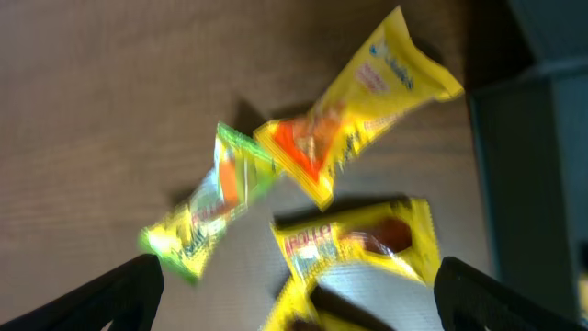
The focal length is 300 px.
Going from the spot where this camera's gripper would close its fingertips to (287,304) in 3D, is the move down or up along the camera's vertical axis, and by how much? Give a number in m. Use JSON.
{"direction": "down", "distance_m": 0.065}

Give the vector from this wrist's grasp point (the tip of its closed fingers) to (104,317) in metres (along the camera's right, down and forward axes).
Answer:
(-0.044, 0.002, -0.027)

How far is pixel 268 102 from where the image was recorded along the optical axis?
0.220 m

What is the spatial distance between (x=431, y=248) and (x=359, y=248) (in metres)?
0.045

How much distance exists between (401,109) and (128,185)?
22.7cm

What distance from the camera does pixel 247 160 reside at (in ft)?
0.649

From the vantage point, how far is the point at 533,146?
0.464ft

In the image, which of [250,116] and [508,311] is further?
[250,116]

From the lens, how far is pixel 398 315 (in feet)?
0.725

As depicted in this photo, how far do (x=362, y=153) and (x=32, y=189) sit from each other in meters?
0.303

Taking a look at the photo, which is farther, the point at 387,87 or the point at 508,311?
the point at 387,87

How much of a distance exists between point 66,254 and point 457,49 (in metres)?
0.368

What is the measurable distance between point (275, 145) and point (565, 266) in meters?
0.159

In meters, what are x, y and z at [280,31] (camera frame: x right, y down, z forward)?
(-0.011, -0.095, 0.211)

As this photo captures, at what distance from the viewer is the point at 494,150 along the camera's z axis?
0.185 metres

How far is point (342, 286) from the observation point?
8.93 inches

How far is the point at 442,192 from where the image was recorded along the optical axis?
20.3cm

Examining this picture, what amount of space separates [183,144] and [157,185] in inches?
1.68

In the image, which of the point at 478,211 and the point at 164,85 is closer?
the point at 478,211

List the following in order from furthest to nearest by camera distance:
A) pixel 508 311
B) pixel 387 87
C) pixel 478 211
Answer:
pixel 478 211
pixel 387 87
pixel 508 311

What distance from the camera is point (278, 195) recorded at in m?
0.228

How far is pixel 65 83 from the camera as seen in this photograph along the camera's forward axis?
0.254 m

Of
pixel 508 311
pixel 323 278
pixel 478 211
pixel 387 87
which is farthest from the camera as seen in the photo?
pixel 323 278

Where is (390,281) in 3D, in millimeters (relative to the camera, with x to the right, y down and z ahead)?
(70, 85, 219)

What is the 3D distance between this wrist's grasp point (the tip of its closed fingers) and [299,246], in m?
0.109

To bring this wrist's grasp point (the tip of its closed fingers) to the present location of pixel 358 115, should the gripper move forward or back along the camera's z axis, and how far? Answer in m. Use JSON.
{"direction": "forward", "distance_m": 0.075}

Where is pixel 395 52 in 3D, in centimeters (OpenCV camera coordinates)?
(5.7, -6.5, 17.1)
